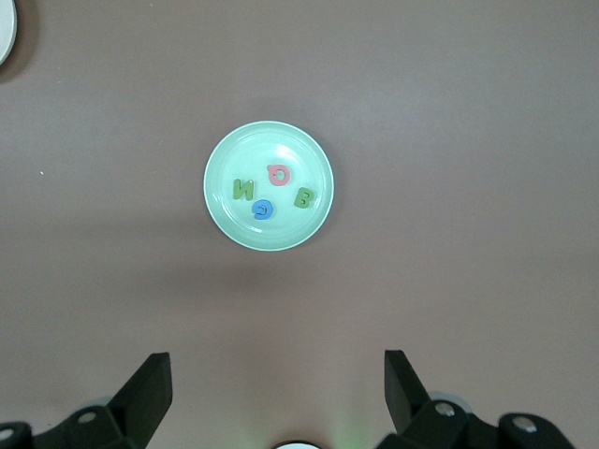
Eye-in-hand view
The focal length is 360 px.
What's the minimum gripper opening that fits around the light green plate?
0.198 m
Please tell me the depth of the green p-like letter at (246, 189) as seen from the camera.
0.572 m
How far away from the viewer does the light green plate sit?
0.572 m
